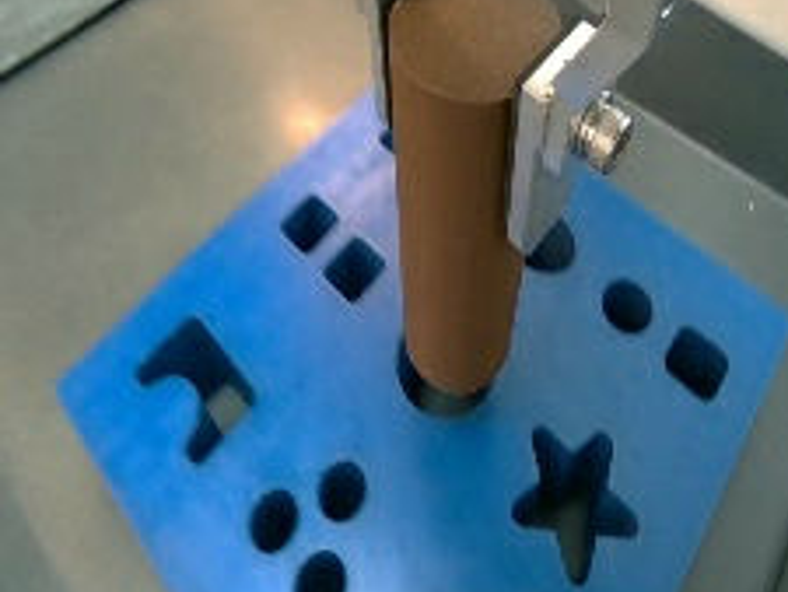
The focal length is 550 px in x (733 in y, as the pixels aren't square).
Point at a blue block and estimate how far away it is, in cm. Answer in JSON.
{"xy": [323, 548], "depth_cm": 19.8}
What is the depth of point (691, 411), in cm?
21.9
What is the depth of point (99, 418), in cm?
22.4
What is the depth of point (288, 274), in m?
0.26
